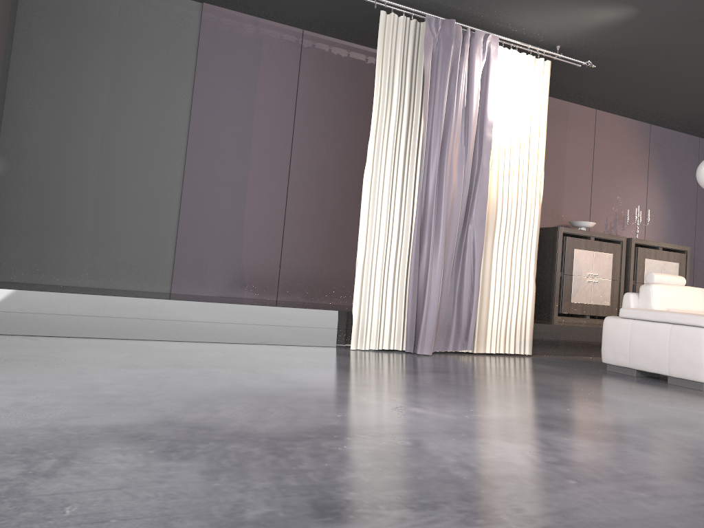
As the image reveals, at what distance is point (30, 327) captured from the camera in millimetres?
4080

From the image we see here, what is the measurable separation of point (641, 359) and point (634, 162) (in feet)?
13.4

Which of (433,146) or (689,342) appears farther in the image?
(433,146)

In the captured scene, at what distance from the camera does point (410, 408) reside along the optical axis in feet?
9.17

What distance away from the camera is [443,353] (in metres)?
5.26

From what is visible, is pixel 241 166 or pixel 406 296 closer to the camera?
pixel 406 296

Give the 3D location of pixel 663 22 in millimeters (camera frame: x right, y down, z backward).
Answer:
(2676, -1820, -5237)

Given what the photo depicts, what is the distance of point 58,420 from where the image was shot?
2.06m

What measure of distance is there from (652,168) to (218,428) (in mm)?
7676

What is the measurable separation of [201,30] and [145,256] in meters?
2.14

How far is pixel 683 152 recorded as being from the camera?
8439 millimetres

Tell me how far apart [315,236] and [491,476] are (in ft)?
14.2

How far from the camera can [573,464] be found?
2.08 meters

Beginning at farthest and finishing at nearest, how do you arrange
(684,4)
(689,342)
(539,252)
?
(539,252) > (684,4) > (689,342)

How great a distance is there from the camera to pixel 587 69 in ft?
21.1

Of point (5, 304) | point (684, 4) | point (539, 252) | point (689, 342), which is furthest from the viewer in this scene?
point (539, 252)

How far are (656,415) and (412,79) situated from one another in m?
3.27

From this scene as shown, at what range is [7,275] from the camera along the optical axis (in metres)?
4.93

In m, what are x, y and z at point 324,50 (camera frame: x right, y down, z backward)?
(-0.27, -1.86, -6.17)

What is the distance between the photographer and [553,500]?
169cm

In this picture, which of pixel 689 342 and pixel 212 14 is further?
pixel 212 14

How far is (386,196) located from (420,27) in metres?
1.54

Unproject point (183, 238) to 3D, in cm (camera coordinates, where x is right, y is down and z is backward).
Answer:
(-152, 4, -551)
